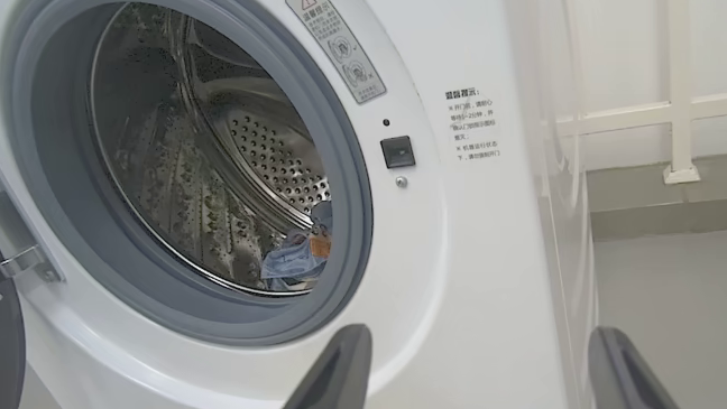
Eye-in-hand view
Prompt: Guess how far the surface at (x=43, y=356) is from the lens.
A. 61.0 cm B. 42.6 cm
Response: A. 61.0 cm

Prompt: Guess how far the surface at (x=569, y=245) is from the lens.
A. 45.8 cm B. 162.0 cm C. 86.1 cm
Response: A. 45.8 cm

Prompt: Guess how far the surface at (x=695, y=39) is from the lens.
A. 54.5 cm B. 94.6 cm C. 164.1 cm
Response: B. 94.6 cm

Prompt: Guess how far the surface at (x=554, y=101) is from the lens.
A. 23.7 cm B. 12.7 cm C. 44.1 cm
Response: C. 44.1 cm

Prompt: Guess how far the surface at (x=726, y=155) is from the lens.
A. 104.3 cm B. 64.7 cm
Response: A. 104.3 cm

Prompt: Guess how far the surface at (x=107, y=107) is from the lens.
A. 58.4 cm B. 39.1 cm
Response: A. 58.4 cm

